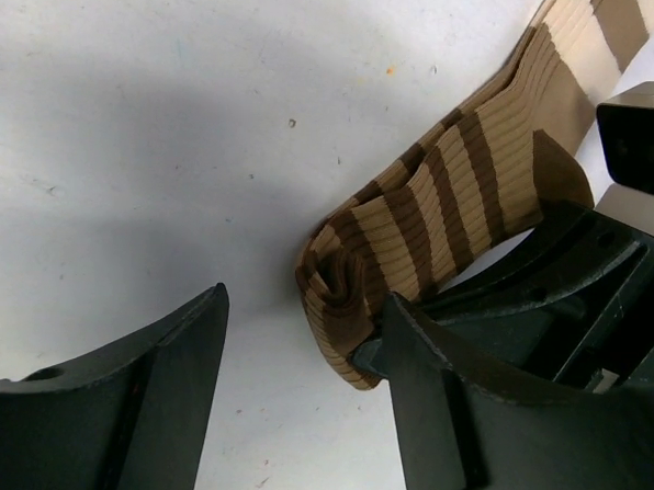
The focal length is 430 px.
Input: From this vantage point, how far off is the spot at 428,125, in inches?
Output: 7.1 inches, roughly.
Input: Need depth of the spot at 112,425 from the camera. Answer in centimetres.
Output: I'd say 6.8 centimetres.
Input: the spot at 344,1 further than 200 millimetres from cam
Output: No.
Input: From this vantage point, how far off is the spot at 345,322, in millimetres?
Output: Its depth is about 170 millimetres.
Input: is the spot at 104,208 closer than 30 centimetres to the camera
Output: Yes.
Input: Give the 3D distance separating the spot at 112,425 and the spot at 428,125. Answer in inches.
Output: They're about 6.2 inches apart.
